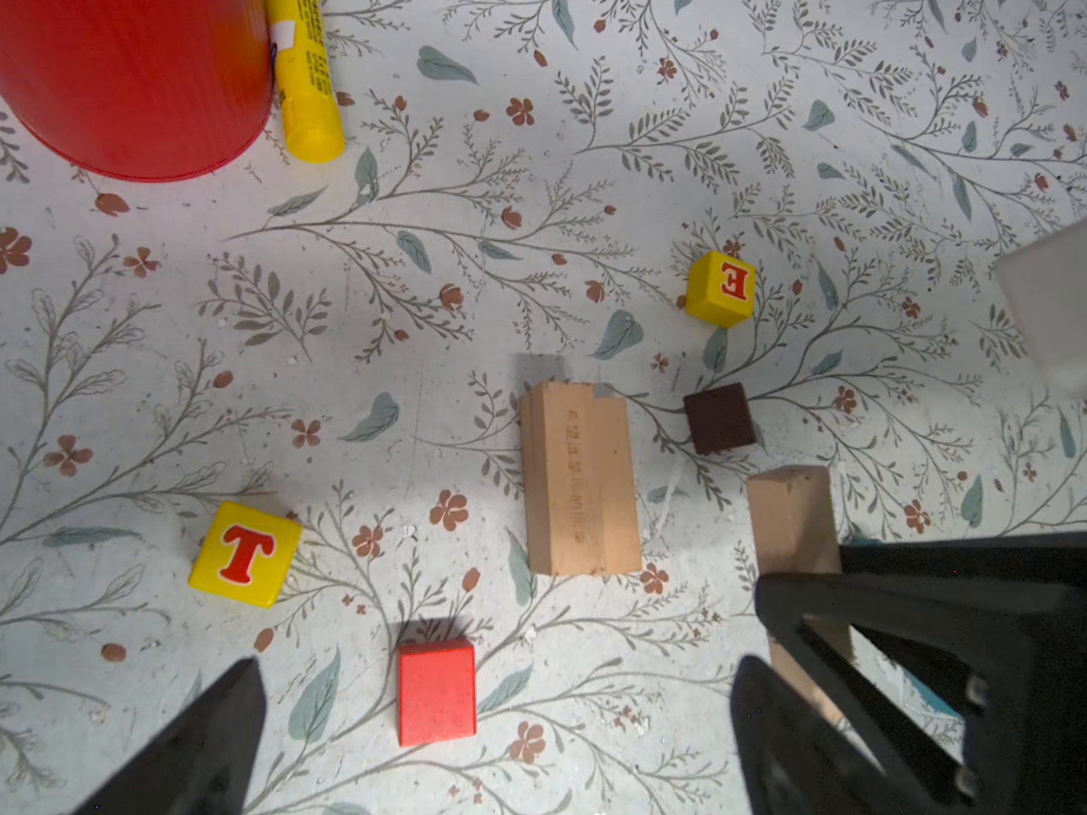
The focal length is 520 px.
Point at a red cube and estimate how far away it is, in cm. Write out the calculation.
Pixel: (436, 690)
Endpoints: (398, 694), (476, 692)
Size in pixels = sqrt((476 - 398)^2 + (694 - 692)^2) = 78 px
Physical size ≈ 3.0 cm
Distance from the camera = focal length * physical size / size in pixels = 520 * 3.0 / 78 = 20.0 cm
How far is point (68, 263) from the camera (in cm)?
20.4
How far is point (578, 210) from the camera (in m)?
0.278
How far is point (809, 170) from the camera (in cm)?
33.5
